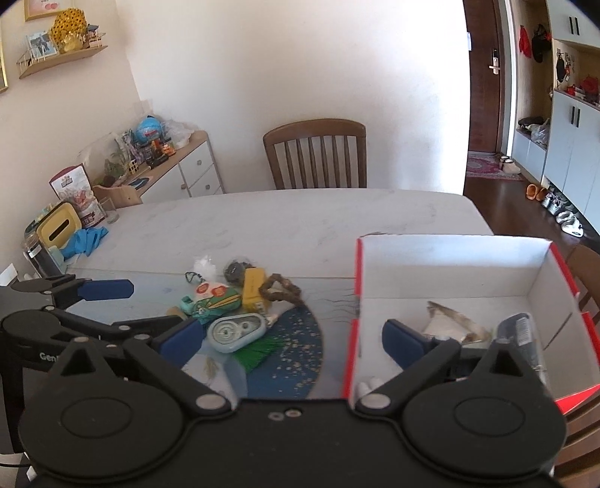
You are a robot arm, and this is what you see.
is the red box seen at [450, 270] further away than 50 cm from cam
no

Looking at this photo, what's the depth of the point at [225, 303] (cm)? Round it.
The depth is 39 cm.

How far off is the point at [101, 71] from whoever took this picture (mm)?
It's roughly 859 mm from the lens.

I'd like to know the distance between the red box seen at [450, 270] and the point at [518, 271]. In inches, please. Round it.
It's about 4 in.

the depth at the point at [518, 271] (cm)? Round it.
Maybe 30 cm.

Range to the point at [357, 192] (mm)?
Approximately 625 mm.

